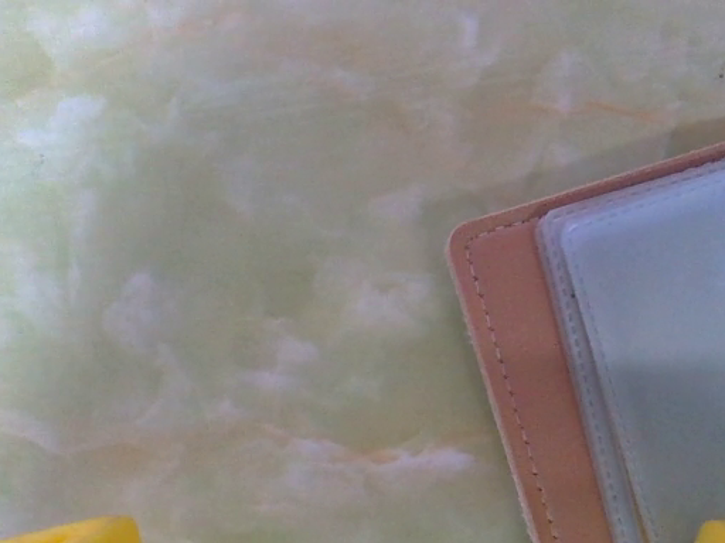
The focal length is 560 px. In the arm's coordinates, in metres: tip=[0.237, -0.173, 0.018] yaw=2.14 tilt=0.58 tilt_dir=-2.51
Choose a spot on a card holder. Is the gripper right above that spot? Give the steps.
Card holder: at (663, 317)
Spot straight below the gripper: (418, 502)
Offset right in the picture ~ 0.044 m
Offset up in the picture ~ 0.035 m
Picture right, in the arm's axes = (cos(yaw), sin(yaw)) = (cos(2.14), sin(2.14)) = (-0.539, 0.842)
Picture up, in the arm's axes = (-sin(yaw), cos(yaw)) = (-0.842, -0.539)
Move = offset right * picture right + offset up * picture up = 0.044 * (-0.539, 0.842) + 0.035 * (-0.842, -0.539) = (-0.053, 0.018) m
Goal = tip + move = (0.237, -0.173) + (-0.053, 0.018) = (0.184, -0.155) m
Distance to move = sqrt((-0.053)**2 + 0.018**2) = 0.056 m
Lined up (within 0.02 m)? 0.056 >= 0.02, so no
